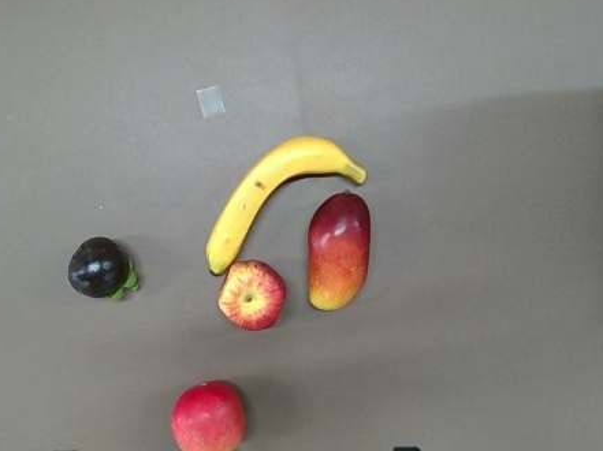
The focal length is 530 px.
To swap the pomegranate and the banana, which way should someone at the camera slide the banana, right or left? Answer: left
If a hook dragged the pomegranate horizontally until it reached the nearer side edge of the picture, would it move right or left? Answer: left
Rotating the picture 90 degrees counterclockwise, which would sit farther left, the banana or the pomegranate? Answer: the banana
